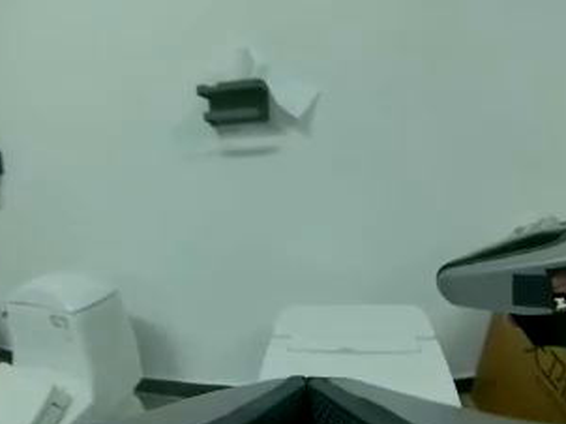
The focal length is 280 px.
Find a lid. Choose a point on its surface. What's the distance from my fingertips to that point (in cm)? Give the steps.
Where the fingertips would meet: pixel (322, 369), depth ≈ 11.0 cm
Lid: pixel (349, 338), depth ≈ 64.1 cm
Forward = object depth - fingertip depth = 64.1 - 11.0 = 53.1 cm
Right of the fingertips ≈ 10.2 cm
Down from the fingertips ≈ 18.1 cm
Straight-line distance = √(forward² + right² + down²) = √(53.1² + 10.2² + 18.1²) = 57.0 cm
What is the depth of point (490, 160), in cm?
71.1
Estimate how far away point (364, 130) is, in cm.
71.4
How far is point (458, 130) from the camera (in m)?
0.695
